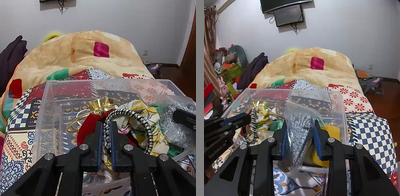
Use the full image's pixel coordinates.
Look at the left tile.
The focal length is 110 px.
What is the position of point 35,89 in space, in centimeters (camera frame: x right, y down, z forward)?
(-21.1, -2.9, 34.2)

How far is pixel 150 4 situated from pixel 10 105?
1768 mm

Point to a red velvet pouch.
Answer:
(93, 123)

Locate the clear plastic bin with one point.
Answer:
(48,95)

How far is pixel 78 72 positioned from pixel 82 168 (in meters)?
0.368

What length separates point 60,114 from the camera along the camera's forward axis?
0.695 ft

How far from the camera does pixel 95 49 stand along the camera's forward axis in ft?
1.787

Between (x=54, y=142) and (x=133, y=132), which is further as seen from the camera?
(x=54, y=142)

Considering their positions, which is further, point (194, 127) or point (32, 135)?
point (32, 135)

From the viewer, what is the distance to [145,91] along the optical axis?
226mm

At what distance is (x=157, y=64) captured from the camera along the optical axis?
124.6cm

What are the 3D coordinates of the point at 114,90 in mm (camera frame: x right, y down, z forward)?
(32, -14, 213)

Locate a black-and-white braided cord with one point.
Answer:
(134, 114)

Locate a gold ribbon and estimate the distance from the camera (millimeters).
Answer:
(102, 104), 150 millimeters

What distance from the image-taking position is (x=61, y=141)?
176 millimetres

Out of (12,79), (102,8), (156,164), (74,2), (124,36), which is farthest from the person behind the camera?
(124,36)

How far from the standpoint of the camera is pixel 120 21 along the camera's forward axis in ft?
3.817

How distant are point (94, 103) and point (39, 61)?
511 mm

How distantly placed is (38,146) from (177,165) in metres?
0.116

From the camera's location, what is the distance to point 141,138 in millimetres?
113

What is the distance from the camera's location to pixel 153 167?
5.8cm
